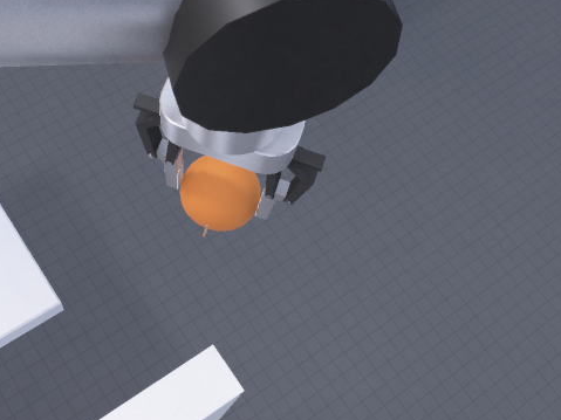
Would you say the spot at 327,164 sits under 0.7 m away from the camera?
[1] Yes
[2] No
[2]
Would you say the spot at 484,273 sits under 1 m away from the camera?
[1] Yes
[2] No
[2]
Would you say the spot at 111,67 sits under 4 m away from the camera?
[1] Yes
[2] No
[1]
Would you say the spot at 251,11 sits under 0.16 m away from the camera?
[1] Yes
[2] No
[2]
